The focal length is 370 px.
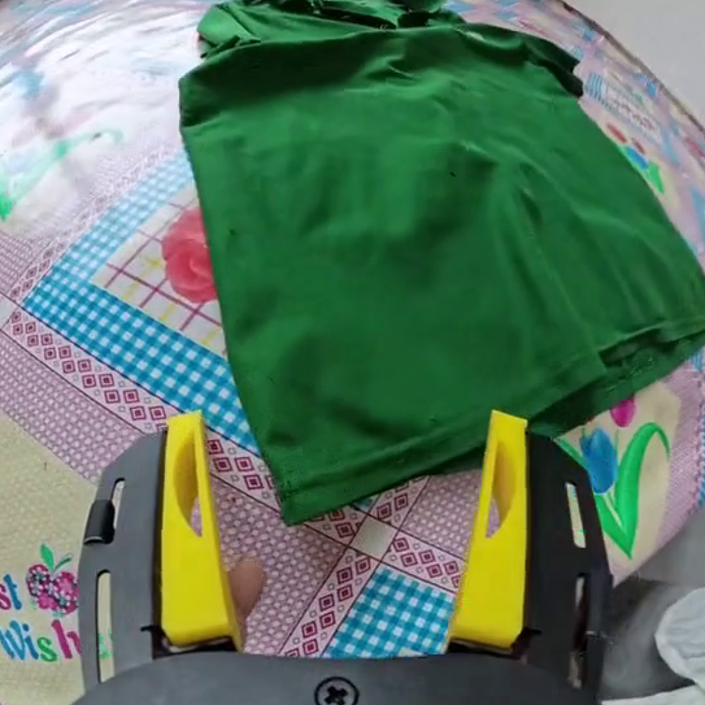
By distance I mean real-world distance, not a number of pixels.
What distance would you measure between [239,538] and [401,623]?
0.116 m

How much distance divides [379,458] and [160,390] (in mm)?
142

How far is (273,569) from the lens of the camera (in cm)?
18.5

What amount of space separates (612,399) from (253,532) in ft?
0.984

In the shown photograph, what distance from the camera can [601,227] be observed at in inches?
13.03

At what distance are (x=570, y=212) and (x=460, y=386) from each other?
0.248 m

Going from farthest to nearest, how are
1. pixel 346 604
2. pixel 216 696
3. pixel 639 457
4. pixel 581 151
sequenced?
pixel 581 151, pixel 639 457, pixel 346 604, pixel 216 696

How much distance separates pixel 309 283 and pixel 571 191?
1.060 feet

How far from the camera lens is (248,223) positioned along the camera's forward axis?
0.844 ft

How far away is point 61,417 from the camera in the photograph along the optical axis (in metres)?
0.189

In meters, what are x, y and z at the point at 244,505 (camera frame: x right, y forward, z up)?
(-0.064, 0.195, -0.087)

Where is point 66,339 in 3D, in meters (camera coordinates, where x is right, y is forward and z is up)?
(-0.194, 0.207, 0.017)

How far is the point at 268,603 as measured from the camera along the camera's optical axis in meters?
0.178

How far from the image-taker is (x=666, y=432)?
0.892 ft

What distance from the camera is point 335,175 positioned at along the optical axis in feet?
0.934

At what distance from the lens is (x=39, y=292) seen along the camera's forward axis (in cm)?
21.6

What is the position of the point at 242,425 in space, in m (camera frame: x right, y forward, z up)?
(-0.067, 0.211, -0.042)

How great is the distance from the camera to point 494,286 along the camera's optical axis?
27.3cm

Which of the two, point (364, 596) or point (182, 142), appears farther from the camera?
point (182, 142)

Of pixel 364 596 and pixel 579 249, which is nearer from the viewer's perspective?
pixel 364 596

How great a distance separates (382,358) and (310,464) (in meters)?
0.081

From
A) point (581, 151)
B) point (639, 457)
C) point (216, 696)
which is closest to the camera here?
point (216, 696)
